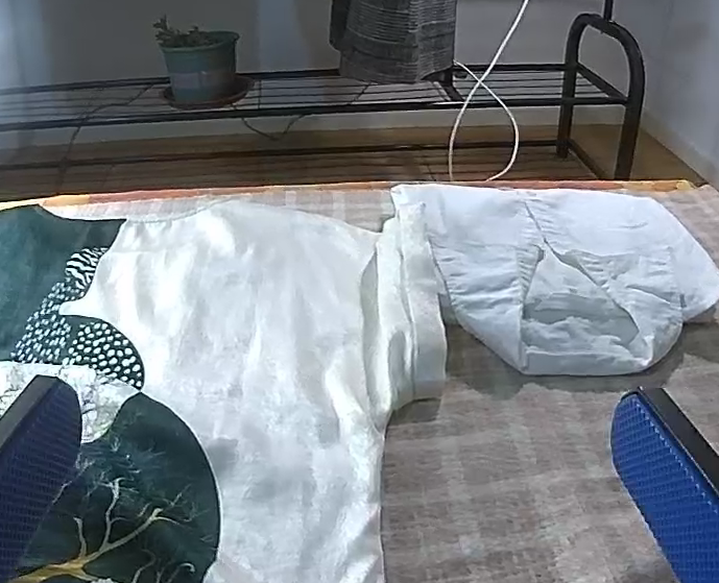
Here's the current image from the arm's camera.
* **closest between the surface at (664, 6) and the surface at (622, 580):** the surface at (622, 580)
* **the surface at (267, 408) depth estimate:** 0.41 m
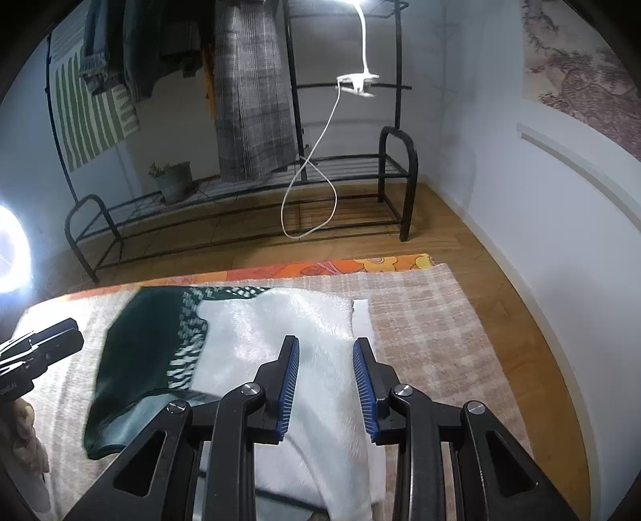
* **the surface at (200, 291) depth estimate:** 0.23 m
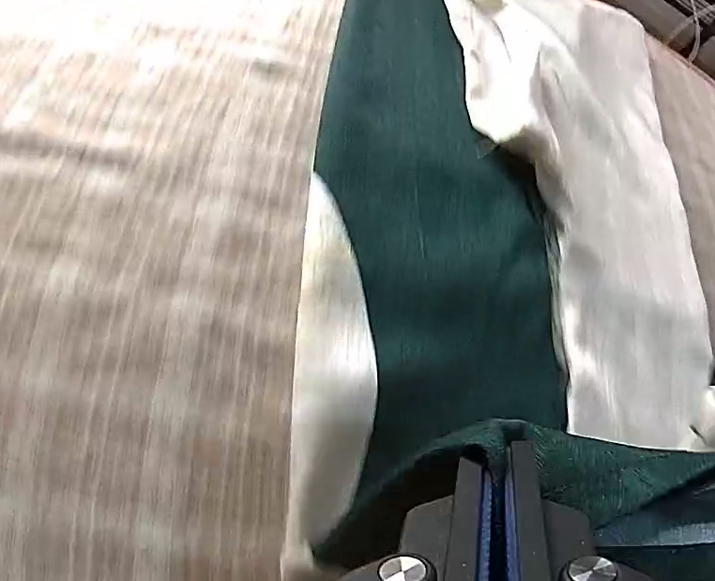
* **the surface at (249, 210) depth estimate:** 0.24 m
